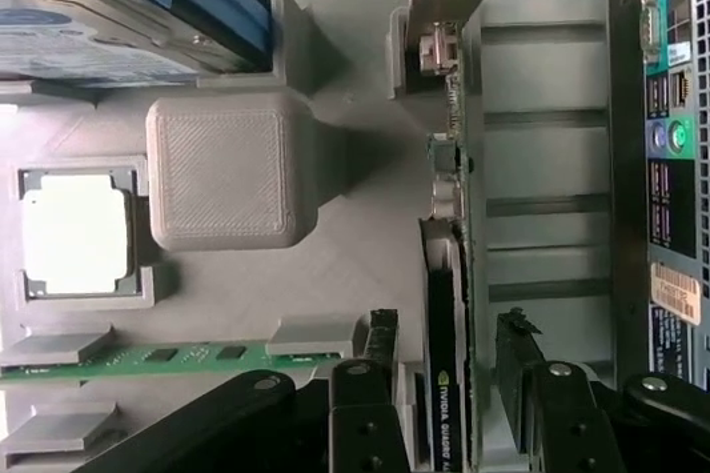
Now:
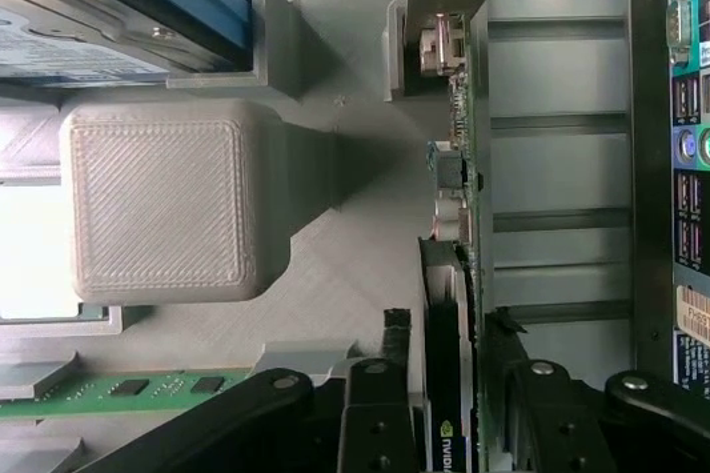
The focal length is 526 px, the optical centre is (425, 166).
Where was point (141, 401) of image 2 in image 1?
[173, 366]
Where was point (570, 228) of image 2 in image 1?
[556, 213]
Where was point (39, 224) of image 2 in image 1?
[81, 209]
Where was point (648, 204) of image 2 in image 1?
[625, 190]
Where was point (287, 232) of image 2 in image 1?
[314, 202]
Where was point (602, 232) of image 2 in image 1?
[585, 216]
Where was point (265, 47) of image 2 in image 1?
[284, 50]
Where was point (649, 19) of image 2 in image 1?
[624, 24]
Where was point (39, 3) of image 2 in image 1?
[110, 17]
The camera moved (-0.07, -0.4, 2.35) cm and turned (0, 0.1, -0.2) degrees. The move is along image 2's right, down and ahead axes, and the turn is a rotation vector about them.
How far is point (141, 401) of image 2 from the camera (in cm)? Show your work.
Same point in image 1: (173, 366)
Lens distortion: small
Corrected for the turn = (173, 366) rotated by (0, -0.1, 0.2) degrees = (171, 365)
Parallax in y = 365 - 401 = -36 px
Pixels from centre = 365 - 166 = 199 px
Depth = (focal length * move down - pixels from centre * move ahead) / parallax = (526 * (-0.4) - 199 * 2.35) / (-36) = (-210.4 - 467.65) / (-36) = -678.05 / (-36) = 18.8 cm
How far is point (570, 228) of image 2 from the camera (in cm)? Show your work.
Same point in image 1: (556, 213)
Lens distortion: small
Corrected for the turn = (556, 213) rotated by (0, -0.1, 0.2) degrees = (555, 213)
Parallax in x = 555 - 570 = -15 px
Pixels from centre = 555 - 425 = 130 px
Depth = (focal length * move right - pixels from centre * move ahead) / parallax = (526 * (-0.07) - 130 * 2.35) / (-15) = (-36.82 - 305.5) / (-15) = -342.32 / (-15) = 22.8 cm
